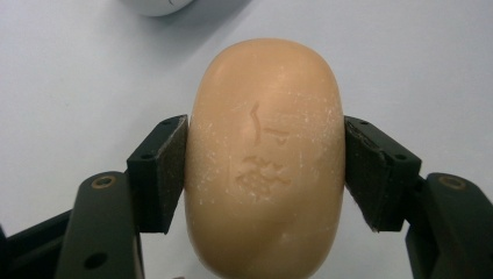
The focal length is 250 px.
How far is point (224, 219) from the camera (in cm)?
8.0
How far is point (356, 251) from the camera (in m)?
0.163
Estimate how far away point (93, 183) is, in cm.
7.1
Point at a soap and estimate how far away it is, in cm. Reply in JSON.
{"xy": [264, 159], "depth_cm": 8.2}
